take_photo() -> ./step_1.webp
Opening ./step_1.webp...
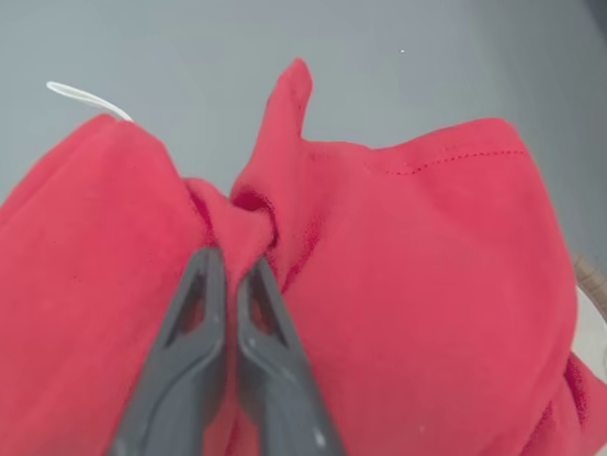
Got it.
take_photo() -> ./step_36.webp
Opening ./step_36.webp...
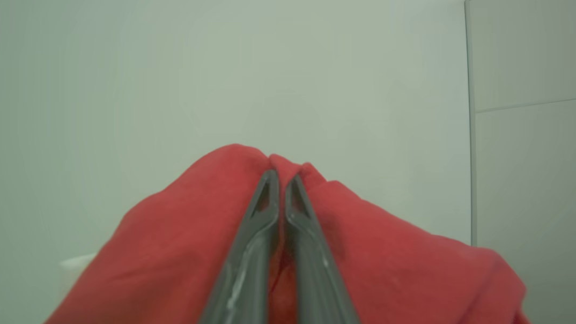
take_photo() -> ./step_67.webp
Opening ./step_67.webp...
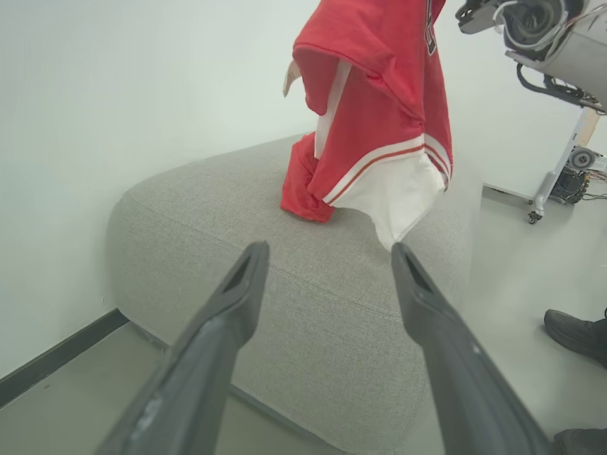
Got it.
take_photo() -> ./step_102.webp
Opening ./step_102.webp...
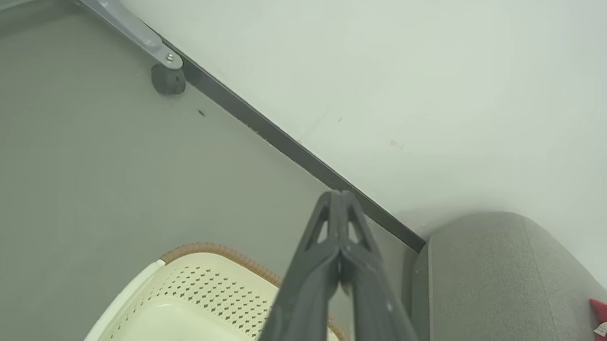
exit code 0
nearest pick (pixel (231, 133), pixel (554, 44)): pixel (554, 44)
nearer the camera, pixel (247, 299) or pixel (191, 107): pixel (247, 299)
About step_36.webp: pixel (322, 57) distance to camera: 0.729 m
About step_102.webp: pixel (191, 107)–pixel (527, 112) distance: 0.650 m
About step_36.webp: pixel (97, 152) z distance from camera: 0.445 m
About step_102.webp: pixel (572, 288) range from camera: 0.527 m
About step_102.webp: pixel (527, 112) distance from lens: 0.566 m
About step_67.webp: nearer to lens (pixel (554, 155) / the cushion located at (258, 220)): the cushion located at (258, 220)
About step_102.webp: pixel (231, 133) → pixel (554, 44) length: 0.612 m
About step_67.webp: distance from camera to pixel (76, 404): 0.507 m
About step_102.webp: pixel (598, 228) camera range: 0.670 m
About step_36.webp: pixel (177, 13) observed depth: 0.516 m
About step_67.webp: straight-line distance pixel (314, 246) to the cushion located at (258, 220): 0.091 m
